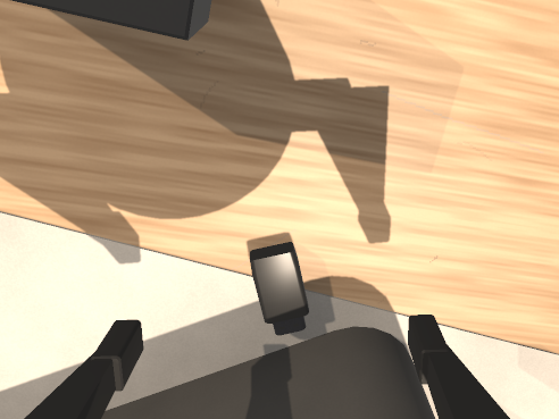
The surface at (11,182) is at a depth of 19.4 cm.
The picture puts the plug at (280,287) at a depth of 20.2 cm.
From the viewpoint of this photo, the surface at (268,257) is 19.7 cm away.
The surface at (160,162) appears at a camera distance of 19.3 cm.
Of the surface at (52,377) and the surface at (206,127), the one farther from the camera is the surface at (52,377).
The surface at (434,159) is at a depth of 19.5 cm.
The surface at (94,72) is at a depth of 18.0 cm.
